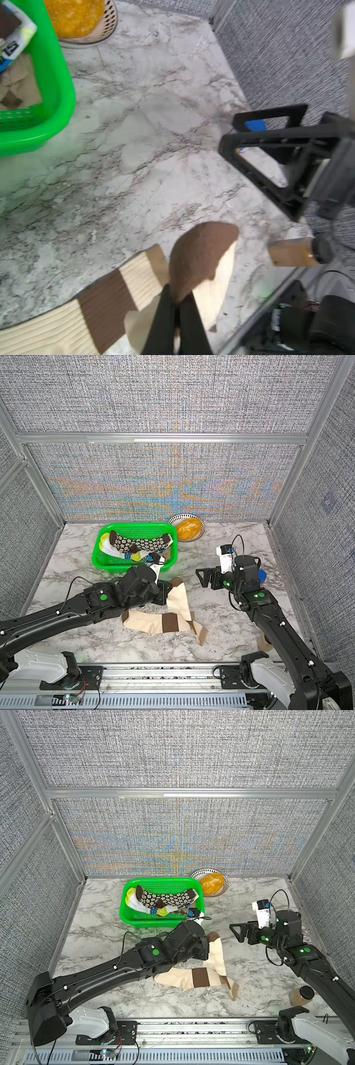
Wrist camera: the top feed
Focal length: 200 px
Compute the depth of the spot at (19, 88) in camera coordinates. 28.2 cm
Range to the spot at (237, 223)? 41.9 cm
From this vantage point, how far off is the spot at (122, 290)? 27.8 cm
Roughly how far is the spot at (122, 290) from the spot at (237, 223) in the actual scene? 25.4 cm
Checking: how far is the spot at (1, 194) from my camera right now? 24.8 cm
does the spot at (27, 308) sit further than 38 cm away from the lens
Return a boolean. False
